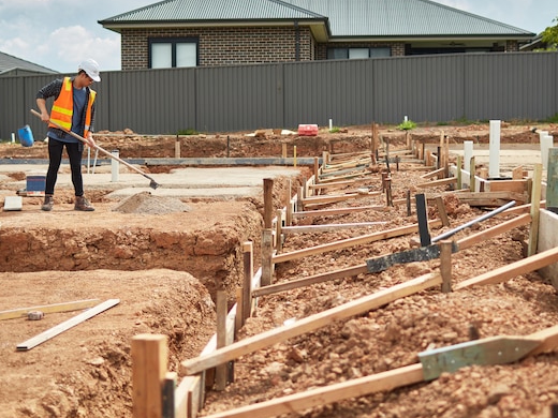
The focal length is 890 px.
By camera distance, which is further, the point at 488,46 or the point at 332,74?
the point at 488,46

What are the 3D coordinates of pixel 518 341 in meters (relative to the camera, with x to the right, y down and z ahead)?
(1.01, 0.56, 3.73)

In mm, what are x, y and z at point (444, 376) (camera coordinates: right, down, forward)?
(688, 697, 3688)

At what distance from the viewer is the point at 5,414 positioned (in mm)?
4878

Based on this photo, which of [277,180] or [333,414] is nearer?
[333,414]

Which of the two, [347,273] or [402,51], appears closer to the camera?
[347,273]

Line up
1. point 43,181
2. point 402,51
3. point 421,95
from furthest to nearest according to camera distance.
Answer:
1. point 402,51
2. point 421,95
3. point 43,181

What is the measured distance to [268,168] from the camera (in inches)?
669

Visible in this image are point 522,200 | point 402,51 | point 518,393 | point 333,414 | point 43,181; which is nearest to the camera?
point 518,393

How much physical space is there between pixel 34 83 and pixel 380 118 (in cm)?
997

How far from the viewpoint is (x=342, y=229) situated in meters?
8.69

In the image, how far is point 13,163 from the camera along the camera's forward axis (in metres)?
18.0

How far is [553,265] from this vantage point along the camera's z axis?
19.6 ft

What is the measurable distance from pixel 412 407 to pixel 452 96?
71.0 feet

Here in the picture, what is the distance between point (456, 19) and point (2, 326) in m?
26.0

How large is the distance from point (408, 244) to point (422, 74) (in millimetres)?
17959

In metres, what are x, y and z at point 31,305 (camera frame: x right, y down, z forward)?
(-1.96, 0.77, 7.12)

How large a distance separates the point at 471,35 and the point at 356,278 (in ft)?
77.8

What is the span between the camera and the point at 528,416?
316 centimetres

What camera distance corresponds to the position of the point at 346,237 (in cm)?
837

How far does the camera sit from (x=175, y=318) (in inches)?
288

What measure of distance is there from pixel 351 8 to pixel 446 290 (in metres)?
27.5

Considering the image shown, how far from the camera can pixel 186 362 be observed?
4463 millimetres
